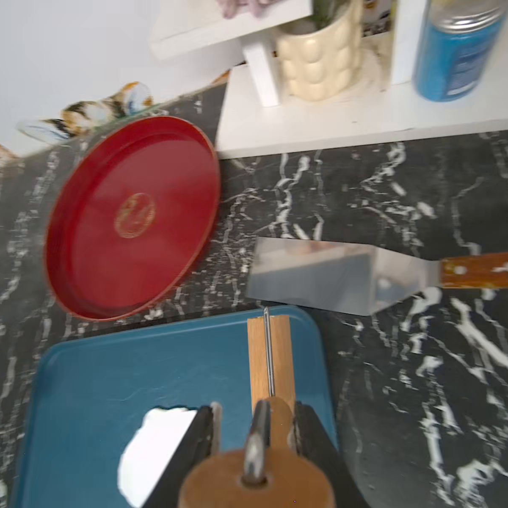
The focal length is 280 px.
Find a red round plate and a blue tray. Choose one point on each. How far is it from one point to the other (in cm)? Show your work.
Red round plate: pixel (131, 223), depth ≈ 42.7 cm
Blue tray: pixel (106, 378), depth ≈ 35.2 cm
Gap across the image ≈ 18.7 cm
Depth gap = 42.7 - 35.2 = 7.5 cm
Distance = sqrt(gap across the image^2 + depth gap^2) = sqrt(18.7^2 + 7.5^2) = 20.1 cm
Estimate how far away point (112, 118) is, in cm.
56.9
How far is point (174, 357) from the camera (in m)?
0.33
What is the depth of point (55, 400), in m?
0.37
